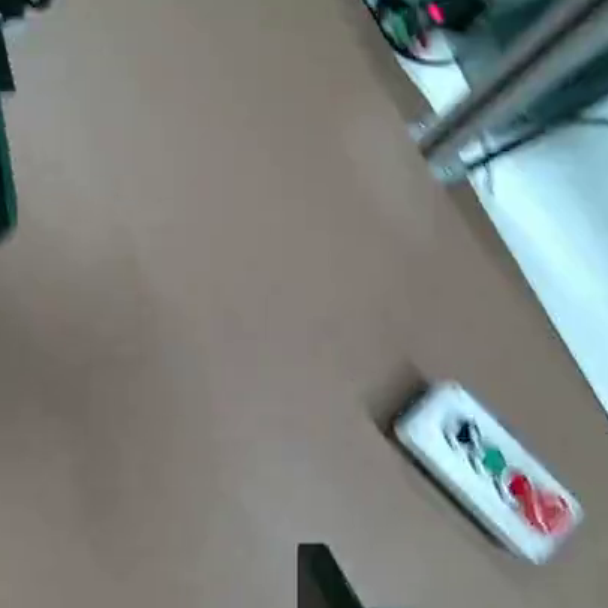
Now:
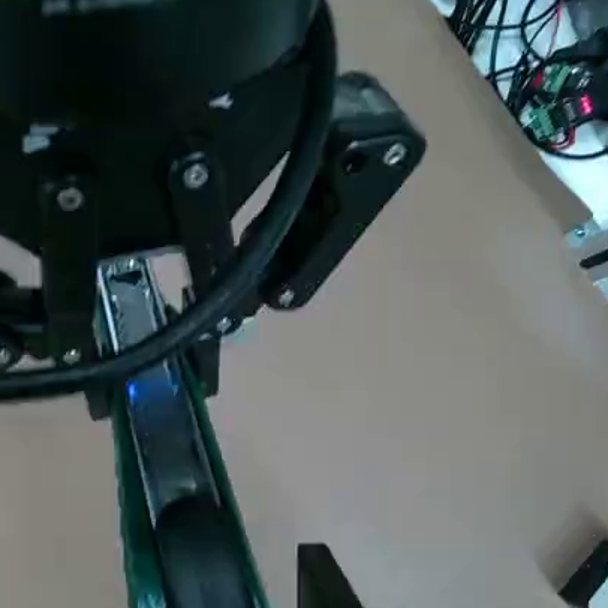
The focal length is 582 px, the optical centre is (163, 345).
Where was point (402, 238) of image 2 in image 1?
[267, 124]
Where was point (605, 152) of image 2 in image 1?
[455, 60]
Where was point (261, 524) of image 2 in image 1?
[127, 367]
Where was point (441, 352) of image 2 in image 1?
[294, 224]
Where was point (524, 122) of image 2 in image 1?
[386, 28]
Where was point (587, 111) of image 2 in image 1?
[439, 20]
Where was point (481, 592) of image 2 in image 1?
[315, 428]
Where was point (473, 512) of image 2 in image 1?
[313, 362]
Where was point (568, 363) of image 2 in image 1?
[403, 238]
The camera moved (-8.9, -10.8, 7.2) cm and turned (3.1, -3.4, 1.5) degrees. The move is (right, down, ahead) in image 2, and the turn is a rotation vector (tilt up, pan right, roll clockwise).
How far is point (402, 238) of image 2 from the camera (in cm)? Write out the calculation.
Match in image 1: (267, 124)
Lens distortion: small
With the camera's turn undone = (267, 124) rotated by (-3.1, 3.4, -1.5) degrees = (295, 154)
Parallax in x = 295 - 402 = -107 px
Pixels from centre = 295 - 163 = 132 px
Depth = (focal length * move right - pixels from centre * move ahead) / parallax = (582 * (-8.9) - 132 * 7.2) / (-107) = (-5179.8 - 950.4) / (-107) = -6130.2 / (-107) = 57.3 cm
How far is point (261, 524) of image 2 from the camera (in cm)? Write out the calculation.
Match in image 1: (127, 367)
Lens distortion: small
With the camera's turn undone = (127, 367) rotated by (-3.1, 3.4, -1.5) degrees = (163, 399)
Parallax in y = 399 - 524 = -125 px
Pixels from centre = 399 - 345 = 54 px
Depth = (focal length * move down - pixels from centre * move ahead) / parallax = (582 * (-10.8) - 54 * 7.2) / (-125) = (-6285.6 - 388.8) / (-125) = -6674.4 / (-125) = 53.4 cm
